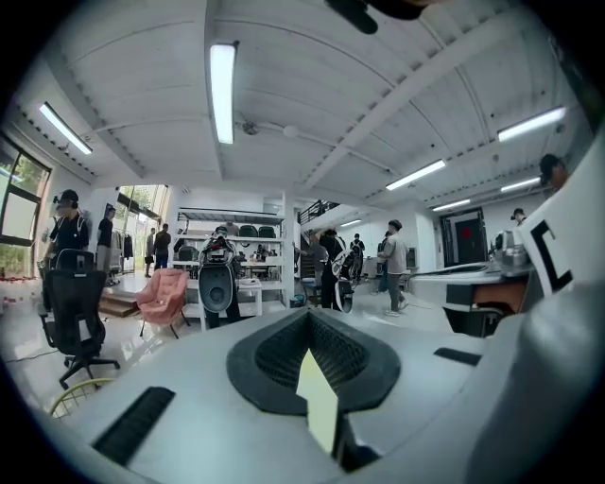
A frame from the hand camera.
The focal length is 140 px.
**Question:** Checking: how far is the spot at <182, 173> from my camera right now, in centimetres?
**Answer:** 222.7 cm

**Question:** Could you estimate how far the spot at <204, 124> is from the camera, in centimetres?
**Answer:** 119.5 cm

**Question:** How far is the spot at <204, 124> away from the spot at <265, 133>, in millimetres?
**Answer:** 819 mm

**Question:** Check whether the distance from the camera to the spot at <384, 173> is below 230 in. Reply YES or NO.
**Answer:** YES

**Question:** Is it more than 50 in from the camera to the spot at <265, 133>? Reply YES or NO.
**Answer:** YES

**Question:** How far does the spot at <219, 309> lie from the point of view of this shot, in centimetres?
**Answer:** 115.9 cm

